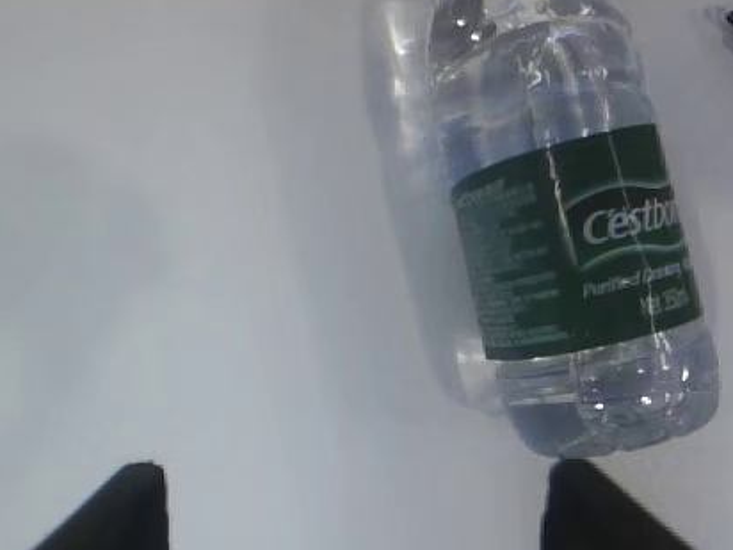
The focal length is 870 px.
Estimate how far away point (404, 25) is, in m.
0.28
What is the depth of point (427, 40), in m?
0.28
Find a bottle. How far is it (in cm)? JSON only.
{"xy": [580, 273], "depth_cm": 22.5}
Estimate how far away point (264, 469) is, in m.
0.28
